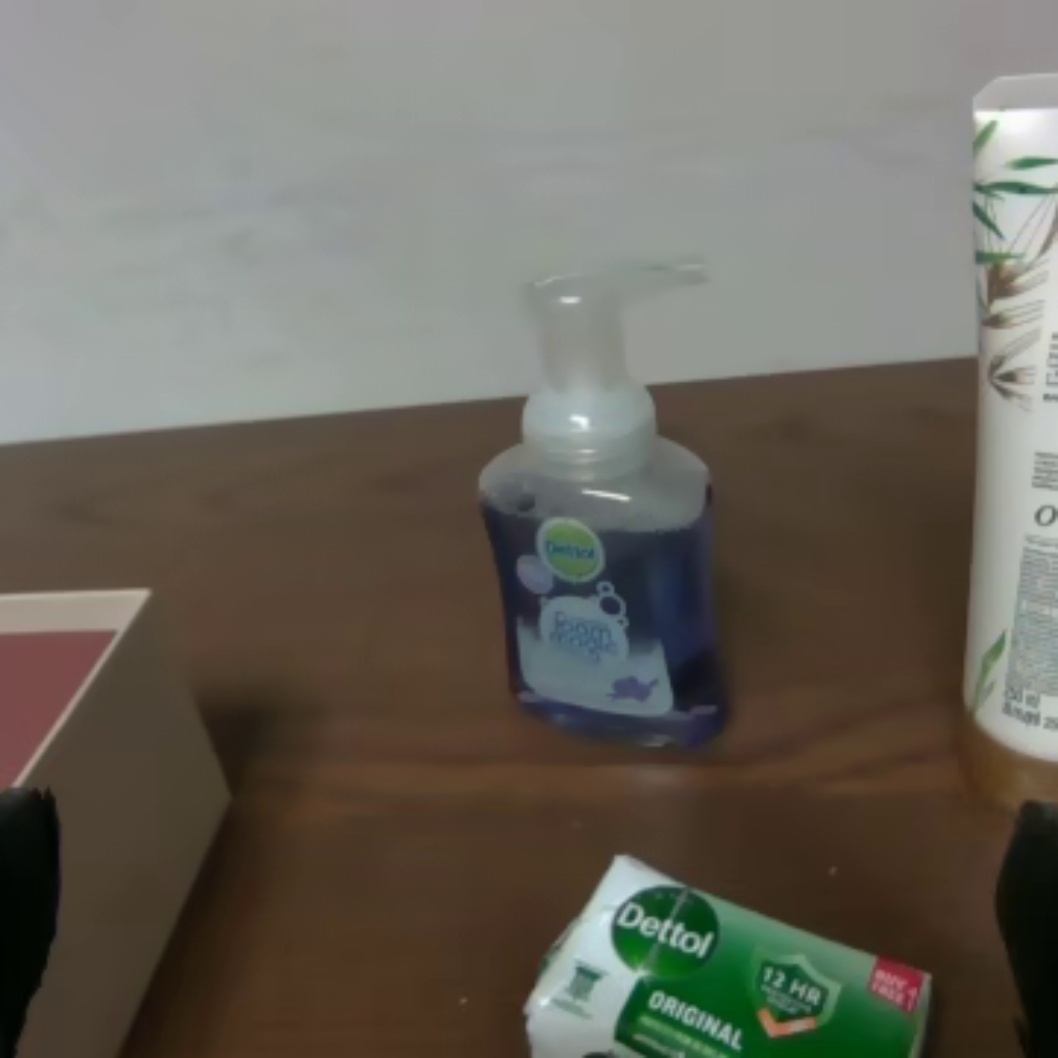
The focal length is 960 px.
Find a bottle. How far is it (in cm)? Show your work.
Location: (598, 489)
Edge pixels: (484, 513), (710, 502)
Size in the image = √((710 − 484)² + (513 − 502)²) = 226 px
Physical size ≈ 7.4 cm
Depth = focal length × physical size / size in the image = 960 × 7.4 / 226 = 31.4 cm
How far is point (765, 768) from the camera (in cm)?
32.5
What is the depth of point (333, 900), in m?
0.300
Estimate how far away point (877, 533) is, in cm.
43.9
